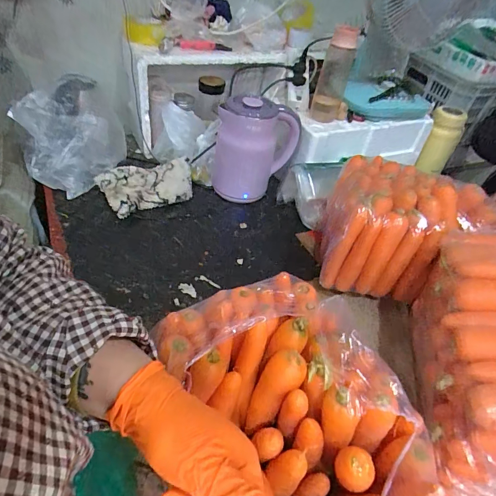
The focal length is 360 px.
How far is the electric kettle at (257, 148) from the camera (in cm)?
92.0
